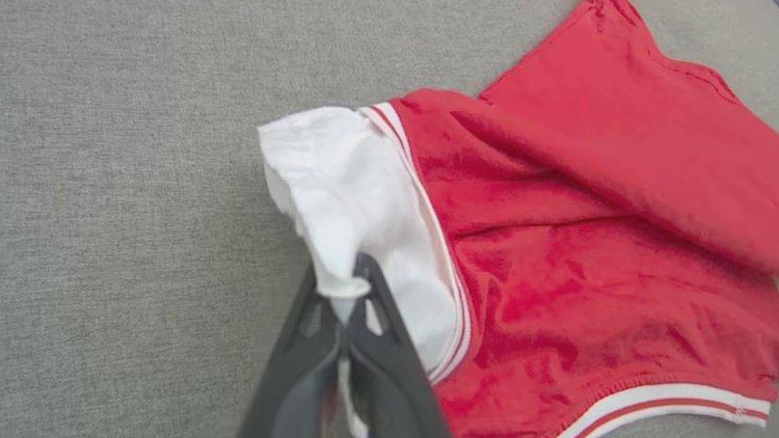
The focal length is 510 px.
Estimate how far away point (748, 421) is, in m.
0.25
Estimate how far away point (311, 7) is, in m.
0.28
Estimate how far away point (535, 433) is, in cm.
20.4
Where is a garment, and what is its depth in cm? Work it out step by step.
Position in the image: (651, 262)
Edge pixels: (529, 52), (684, 412)
Size in the image = √((684 - 529)² + (412 - 52)²) = 392 px
Actual size ≈ 20.9 cm
Distance from the camera = focal length · actual size / size in the image = 510 · 20.9 / 392 = 27.2 cm
